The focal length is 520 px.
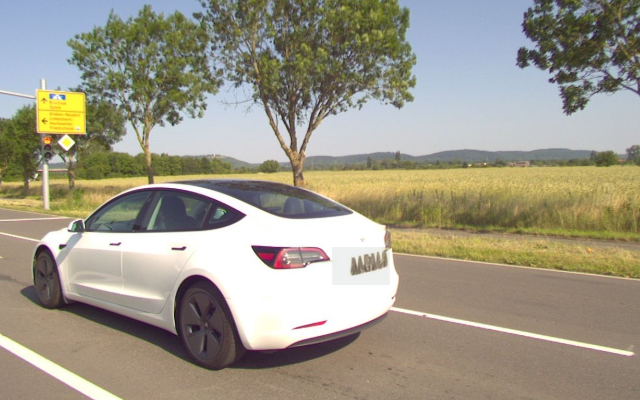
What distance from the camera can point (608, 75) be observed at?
16.4 meters

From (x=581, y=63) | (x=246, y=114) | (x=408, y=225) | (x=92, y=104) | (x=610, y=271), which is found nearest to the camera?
(x=408, y=225)

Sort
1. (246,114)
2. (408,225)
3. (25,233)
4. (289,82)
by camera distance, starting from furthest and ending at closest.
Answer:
(246,114), (289,82), (25,233), (408,225)

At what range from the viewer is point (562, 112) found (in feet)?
61.0

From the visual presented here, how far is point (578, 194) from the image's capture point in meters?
21.7

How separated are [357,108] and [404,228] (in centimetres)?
1830

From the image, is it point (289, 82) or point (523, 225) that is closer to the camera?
point (523, 225)

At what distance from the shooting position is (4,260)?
9401mm

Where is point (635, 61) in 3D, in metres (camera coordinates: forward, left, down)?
(14.91, -8.82, -3.78)

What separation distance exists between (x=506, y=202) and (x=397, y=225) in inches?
780

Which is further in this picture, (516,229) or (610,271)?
(516,229)

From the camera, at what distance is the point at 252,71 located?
2467 centimetres

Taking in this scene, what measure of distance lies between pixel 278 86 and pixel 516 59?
9840mm

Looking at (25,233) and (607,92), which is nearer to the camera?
(25,233)

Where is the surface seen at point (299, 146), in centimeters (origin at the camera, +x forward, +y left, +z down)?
(2507, 100, -252)

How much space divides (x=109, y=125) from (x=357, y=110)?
30582 mm

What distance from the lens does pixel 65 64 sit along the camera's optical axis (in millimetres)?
32552

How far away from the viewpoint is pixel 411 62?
1009 inches

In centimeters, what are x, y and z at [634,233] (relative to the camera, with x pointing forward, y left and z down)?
(1462, -846, 87)

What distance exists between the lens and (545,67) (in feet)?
60.5

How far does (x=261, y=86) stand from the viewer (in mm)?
23873

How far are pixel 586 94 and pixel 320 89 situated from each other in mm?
11133

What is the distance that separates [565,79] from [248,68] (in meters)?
15.1
